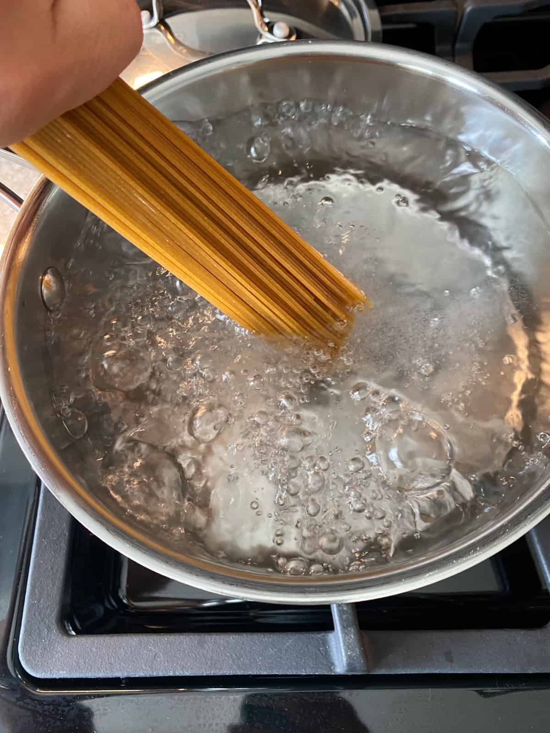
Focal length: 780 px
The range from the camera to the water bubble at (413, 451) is 356 mm.
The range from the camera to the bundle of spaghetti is 315 mm.
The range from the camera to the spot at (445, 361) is 378 mm.
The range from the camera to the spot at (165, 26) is 423 mm.
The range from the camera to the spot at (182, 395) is 373 mm.
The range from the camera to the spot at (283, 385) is 372 mm.
